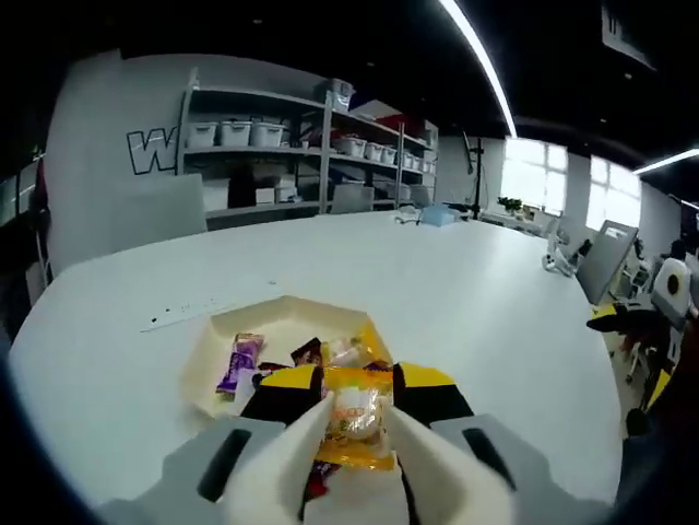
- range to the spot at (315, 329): 0.9 feet
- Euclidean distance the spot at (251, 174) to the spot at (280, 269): 6.8 feet
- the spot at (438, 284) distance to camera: 1.4 feet
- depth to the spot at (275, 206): 6.8 feet
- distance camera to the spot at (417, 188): 10.3 feet
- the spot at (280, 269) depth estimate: 1.5 feet
